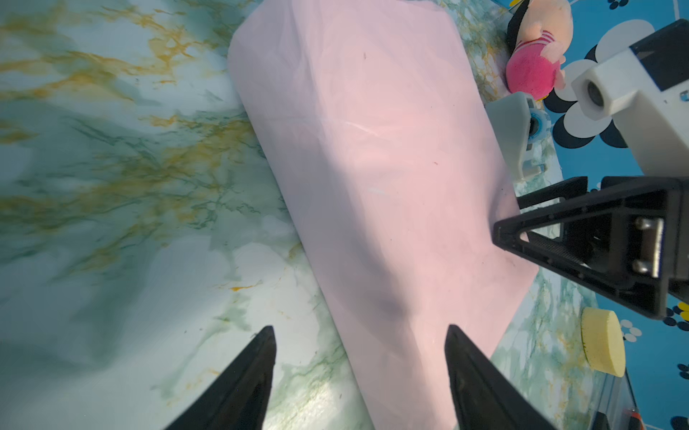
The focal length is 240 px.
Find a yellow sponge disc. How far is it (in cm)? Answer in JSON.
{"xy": [601, 330], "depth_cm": 41.9}
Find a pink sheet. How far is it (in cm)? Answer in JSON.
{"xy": [352, 78], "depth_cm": 11.1}
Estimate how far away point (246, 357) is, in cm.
7.6
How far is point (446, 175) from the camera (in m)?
0.142
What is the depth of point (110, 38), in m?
0.124
